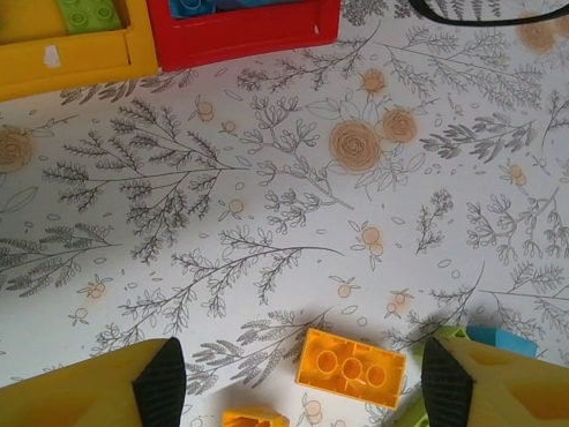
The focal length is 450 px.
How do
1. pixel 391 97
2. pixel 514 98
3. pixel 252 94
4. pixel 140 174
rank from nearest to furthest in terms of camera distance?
pixel 140 174
pixel 252 94
pixel 391 97
pixel 514 98

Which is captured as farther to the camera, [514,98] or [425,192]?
[514,98]

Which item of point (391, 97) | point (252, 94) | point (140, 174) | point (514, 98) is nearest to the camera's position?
point (140, 174)

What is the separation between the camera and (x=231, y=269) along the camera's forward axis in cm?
28.2

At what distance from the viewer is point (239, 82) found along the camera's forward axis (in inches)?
12.16

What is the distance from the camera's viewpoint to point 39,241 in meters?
0.259

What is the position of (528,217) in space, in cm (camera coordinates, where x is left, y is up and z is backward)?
(-18.9, -0.3, -34.3)

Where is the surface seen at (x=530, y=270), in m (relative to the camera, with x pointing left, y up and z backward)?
(-0.185, -0.043, -0.334)

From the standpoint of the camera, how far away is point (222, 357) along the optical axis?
0.270m

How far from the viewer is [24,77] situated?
0.795 feet

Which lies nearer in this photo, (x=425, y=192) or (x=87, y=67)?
(x=87, y=67)

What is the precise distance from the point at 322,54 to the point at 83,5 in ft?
0.538

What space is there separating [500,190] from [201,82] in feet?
0.780

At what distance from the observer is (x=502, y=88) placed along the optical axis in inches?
14.34

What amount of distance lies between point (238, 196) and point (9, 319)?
145mm

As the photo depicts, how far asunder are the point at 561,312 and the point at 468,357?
31.3 centimetres

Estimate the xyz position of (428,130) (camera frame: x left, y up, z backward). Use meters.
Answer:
(-0.110, 0.063, -0.338)

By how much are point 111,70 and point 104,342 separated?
155mm

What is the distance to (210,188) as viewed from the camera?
11.38 inches

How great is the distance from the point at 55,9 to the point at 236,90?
0.410 ft

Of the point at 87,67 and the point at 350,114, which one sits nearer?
the point at 87,67

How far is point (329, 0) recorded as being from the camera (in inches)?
11.09

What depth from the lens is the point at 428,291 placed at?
0.311 meters
